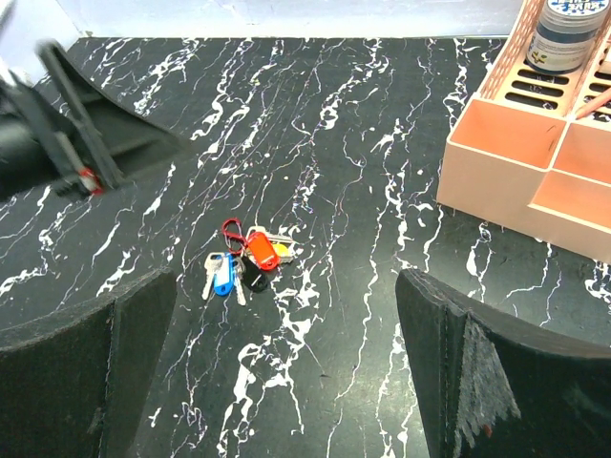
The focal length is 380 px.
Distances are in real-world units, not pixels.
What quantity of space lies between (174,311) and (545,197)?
0.378m

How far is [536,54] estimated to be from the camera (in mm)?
454

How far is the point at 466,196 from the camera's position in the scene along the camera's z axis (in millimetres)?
365

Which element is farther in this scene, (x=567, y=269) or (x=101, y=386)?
(x=567, y=269)

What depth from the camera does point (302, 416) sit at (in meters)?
0.311

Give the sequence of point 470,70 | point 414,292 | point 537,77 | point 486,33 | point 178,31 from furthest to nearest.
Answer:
point 178,31, point 486,33, point 470,70, point 537,77, point 414,292

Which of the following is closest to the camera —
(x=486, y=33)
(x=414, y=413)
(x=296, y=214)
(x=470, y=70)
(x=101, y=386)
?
(x=101, y=386)

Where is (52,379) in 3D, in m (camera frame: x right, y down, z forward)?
(-0.051, 0.030, 0.075)

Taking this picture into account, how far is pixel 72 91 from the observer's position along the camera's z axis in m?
0.242

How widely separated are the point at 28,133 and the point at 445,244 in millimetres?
355

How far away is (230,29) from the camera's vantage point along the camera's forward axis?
65.0cm

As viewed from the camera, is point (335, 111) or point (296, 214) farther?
point (335, 111)

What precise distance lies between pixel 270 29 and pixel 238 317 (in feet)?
1.631

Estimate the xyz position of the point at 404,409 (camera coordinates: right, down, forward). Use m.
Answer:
(0.079, 0.143, 0.300)

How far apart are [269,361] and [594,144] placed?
1.109ft

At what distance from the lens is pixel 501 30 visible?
0.529 meters

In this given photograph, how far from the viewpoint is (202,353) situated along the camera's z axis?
1.164 ft

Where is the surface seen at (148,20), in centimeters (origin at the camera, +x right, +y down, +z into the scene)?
(-29.1, -39.1, 68.5)

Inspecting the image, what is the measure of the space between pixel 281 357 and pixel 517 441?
28.4cm

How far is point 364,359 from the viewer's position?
1.072ft

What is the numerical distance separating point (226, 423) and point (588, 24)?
21.77 inches

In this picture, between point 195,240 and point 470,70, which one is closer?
point 195,240

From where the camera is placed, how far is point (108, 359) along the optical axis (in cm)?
9.5
